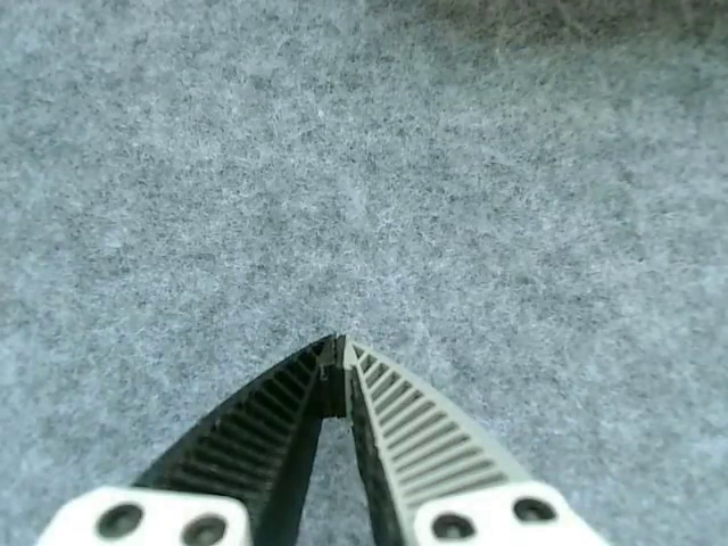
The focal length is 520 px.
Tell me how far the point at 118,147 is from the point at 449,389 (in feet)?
0.329

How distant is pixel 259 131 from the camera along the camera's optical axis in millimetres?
127

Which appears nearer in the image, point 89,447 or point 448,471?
point 448,471

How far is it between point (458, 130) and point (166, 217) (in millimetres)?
74

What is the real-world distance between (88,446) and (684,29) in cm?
17.6

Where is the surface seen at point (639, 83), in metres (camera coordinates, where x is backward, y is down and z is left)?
(-0.125, -0.044, -0.069)

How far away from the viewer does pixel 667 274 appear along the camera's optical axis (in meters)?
0.123

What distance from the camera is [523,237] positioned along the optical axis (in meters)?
0.124

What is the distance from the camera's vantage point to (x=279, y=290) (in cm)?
12.5

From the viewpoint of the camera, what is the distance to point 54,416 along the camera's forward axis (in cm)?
12.5

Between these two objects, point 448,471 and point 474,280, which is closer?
point 448,471

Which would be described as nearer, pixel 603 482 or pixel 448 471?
pixel 448 471

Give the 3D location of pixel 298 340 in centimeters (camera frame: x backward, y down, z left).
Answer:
(-12.4, 1.8, 1.4)

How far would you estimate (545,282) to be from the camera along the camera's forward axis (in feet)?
0.405

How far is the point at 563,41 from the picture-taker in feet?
0.411

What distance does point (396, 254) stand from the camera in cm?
12.5

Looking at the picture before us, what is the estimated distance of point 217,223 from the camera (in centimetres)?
12.6

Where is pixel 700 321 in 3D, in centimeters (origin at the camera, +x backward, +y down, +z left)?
(-12.2, 1.3, -8.2)

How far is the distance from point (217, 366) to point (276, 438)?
0.123 ft

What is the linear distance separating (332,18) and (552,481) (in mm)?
123
